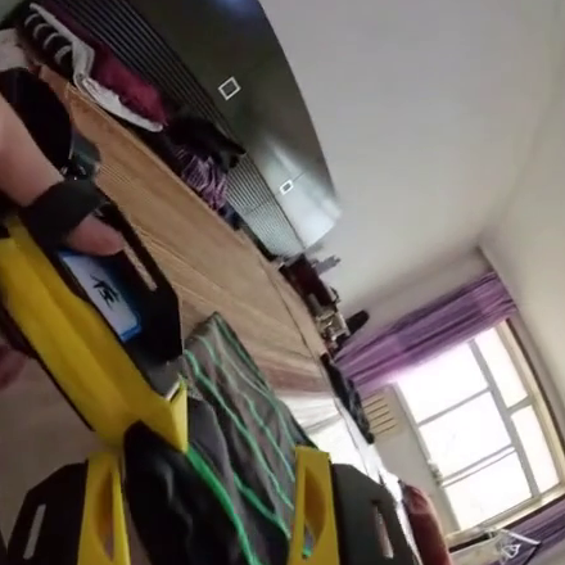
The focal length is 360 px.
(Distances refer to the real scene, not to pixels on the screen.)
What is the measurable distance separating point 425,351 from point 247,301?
4.260 m

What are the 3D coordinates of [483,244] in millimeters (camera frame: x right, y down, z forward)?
(2722, -665, 4751)

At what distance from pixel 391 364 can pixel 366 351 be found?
36.1 cm

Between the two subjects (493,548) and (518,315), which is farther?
(518,315)

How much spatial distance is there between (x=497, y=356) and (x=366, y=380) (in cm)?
191.3

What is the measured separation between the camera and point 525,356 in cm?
440.1

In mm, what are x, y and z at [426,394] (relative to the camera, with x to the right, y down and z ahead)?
(1976, 1363, 4565)

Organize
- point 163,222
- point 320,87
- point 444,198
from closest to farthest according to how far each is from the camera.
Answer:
point 163,222 < point 320,87 < point 444,198

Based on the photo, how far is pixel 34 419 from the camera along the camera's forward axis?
0.225 metres

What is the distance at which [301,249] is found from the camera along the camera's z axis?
2.746m

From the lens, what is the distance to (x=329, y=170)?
221.5 cm

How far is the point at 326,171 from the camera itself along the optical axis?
2.202 metres

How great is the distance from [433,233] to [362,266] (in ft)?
2.908

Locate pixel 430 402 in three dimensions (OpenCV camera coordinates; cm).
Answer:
(203.4, 145.5, 452.8)

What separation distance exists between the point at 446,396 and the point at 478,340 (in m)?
0.890

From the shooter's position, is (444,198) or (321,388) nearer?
(321,388)

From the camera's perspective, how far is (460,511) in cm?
393.5

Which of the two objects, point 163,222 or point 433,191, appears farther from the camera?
point 433,191

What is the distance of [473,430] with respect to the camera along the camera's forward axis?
14.165 ft

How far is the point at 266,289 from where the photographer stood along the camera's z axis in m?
1.257

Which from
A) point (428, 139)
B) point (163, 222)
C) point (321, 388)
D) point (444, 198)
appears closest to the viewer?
point (163, 222)

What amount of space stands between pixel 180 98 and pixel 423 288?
432.0 cm

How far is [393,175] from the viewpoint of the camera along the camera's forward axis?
266.8 cm
